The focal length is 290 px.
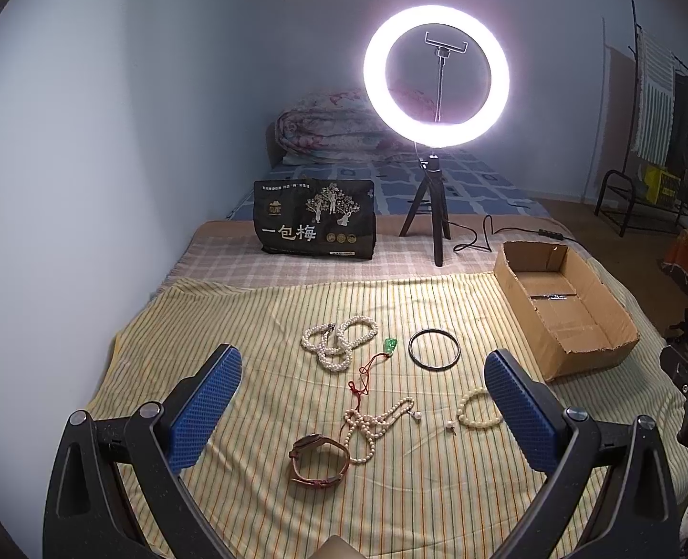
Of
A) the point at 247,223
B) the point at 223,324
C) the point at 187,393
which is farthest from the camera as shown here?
the point at 247,223

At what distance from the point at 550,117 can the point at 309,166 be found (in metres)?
1.653

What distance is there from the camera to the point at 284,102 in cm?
127.1

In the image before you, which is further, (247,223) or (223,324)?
(247,223)

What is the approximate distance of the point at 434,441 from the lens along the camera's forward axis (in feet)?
0.884

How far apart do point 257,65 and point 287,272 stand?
3.125 ft

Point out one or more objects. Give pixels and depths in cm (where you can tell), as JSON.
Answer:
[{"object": "red cord", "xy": [364, 372]}, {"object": "brown leather watch", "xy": [318, 458], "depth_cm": 26.6}, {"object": "cream bead bracelet", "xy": [476, 408]}, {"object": "cable", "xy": [487, 247]}, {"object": "black bangle", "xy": [434, 349]}, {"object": "black printed bag", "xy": [316, 217], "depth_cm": 54.0}]

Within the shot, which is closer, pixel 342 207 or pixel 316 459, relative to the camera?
pixel 316 459

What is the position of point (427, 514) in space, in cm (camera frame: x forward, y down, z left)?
(20.5, 22.6, -7.5)

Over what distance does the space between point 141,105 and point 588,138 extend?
2.490 m

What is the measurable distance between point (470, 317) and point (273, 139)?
1186 millimetres

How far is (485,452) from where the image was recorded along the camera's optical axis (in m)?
0.248

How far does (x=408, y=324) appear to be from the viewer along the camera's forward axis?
41.2 centimetres

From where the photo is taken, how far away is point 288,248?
22.60 inches

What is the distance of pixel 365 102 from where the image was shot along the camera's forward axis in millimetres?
1046

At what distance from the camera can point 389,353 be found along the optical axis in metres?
0.372

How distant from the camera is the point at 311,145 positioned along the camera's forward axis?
115.8 centimetres

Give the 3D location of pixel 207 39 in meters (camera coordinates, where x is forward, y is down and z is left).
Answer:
(0.533, -0.642, 0.386)
